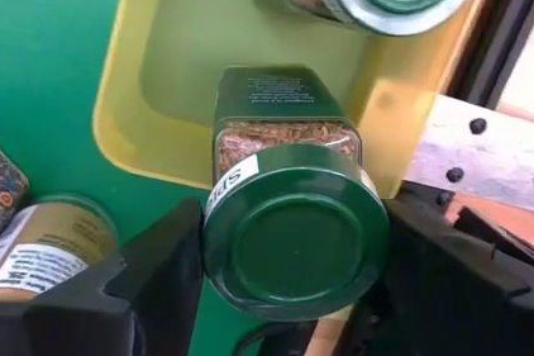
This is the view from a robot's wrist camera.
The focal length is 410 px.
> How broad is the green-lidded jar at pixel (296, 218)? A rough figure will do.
~4 centimetres.
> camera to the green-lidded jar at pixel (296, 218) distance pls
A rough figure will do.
~9 centimetres.
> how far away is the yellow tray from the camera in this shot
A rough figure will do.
~21 centimetres.
